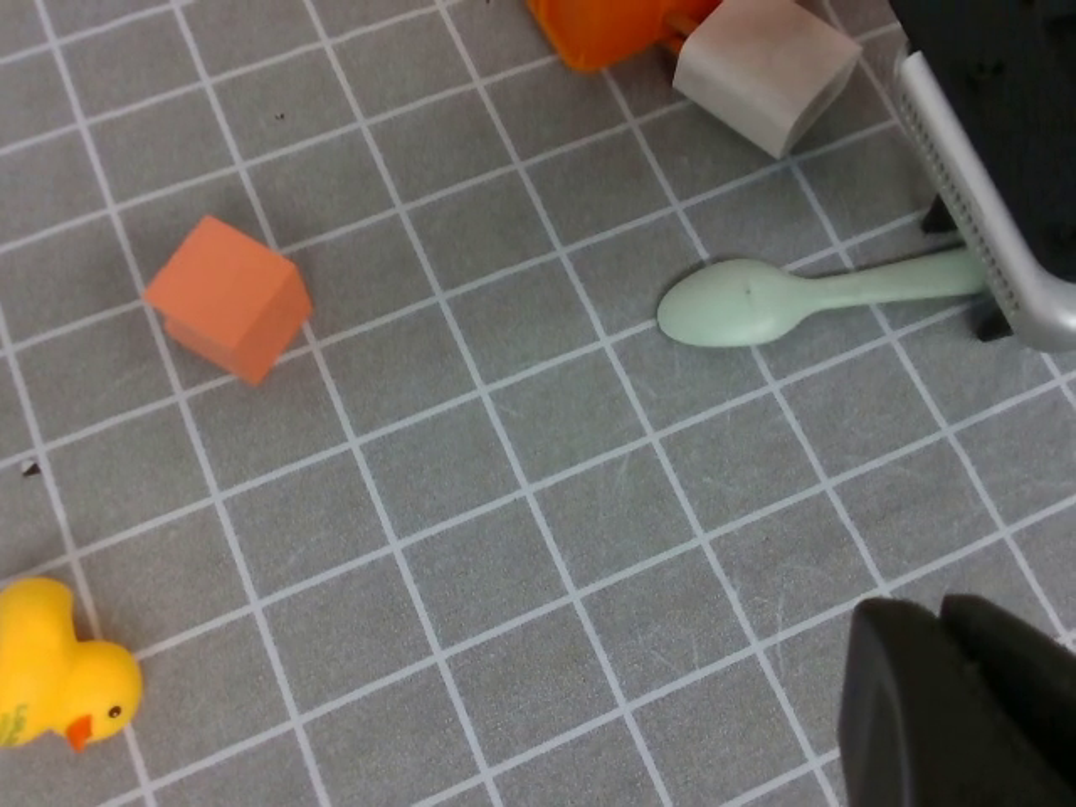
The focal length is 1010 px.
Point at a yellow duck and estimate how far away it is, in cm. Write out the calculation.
Location: (59, 681)
Edges: (71, 590), (71, 747)
Size in pixels = 747 - 590 = 157 px
Real size ≈ 4.7 cm
Depth = focal length · real size / size in pixels = 1010 · 4.7 / 157 = 30.2 cm
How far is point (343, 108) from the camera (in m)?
0.414
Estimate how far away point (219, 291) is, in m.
0.338
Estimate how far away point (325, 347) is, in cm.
38.4
